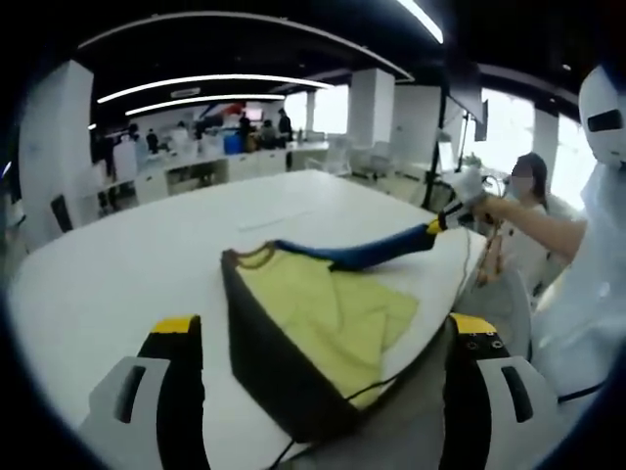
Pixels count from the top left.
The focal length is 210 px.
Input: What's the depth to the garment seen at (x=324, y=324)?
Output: 12.8 inches
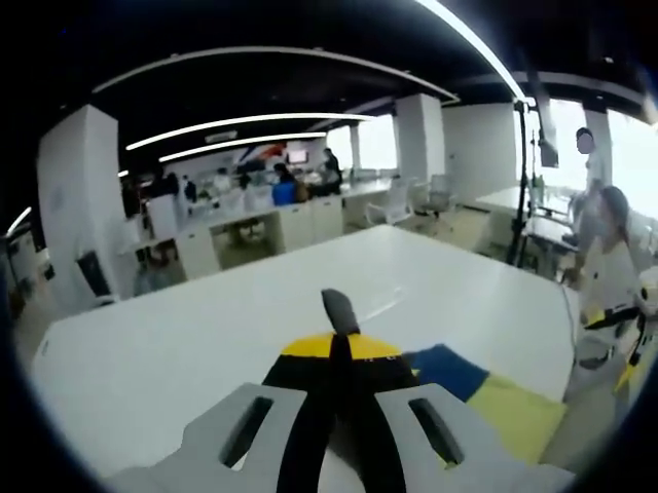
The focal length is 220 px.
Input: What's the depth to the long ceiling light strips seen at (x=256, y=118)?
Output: 168.8 inches
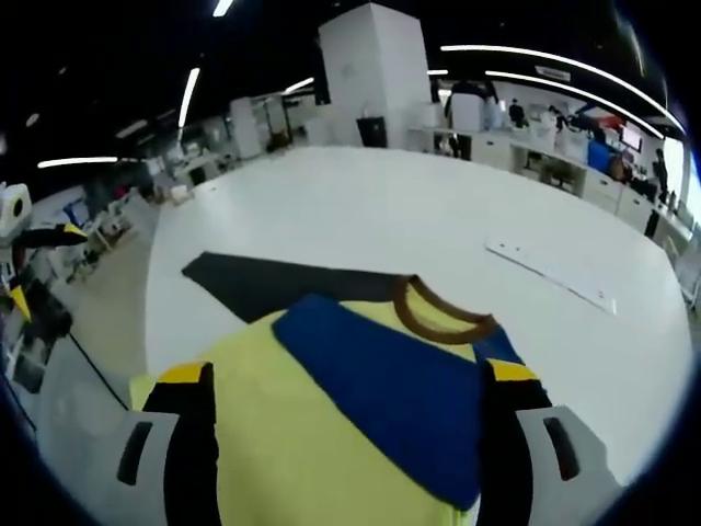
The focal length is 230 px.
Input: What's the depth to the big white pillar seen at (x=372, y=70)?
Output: 79.0 inches
